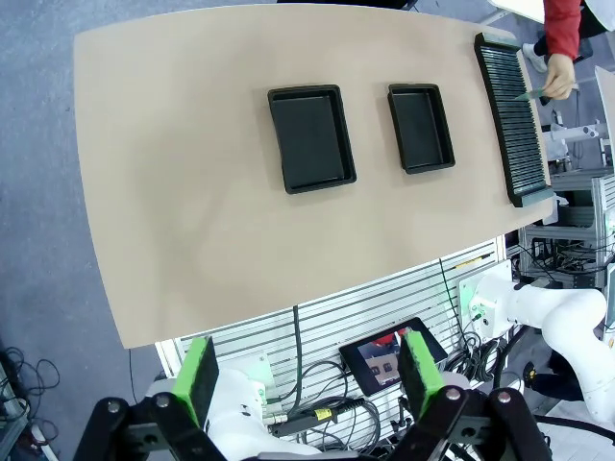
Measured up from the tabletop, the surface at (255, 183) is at 0.0 centimeters.
